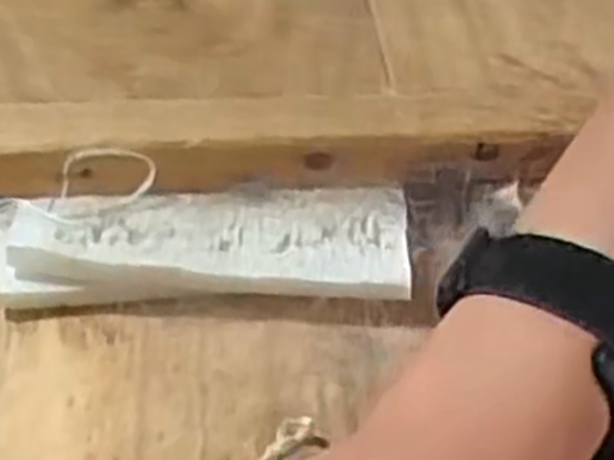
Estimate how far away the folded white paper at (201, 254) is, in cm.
36.9
